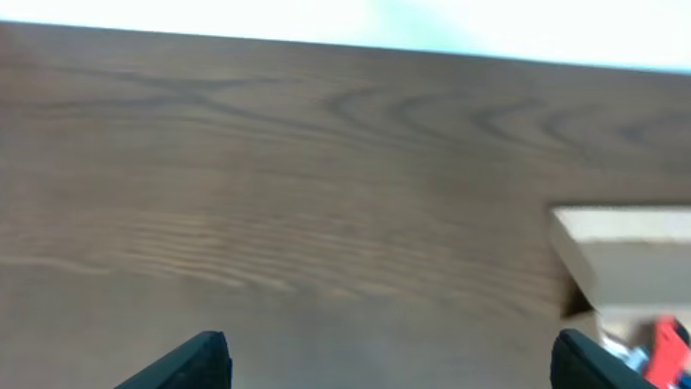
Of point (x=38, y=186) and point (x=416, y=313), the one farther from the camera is point (x=38, y=186).
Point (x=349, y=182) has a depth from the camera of 23.4 inches.
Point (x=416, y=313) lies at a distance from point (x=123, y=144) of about 17.6 inches.
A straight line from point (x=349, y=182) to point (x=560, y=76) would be 13.3 inches long.
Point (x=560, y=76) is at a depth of 24.6 inches.
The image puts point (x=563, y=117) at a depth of 23.7 inches.
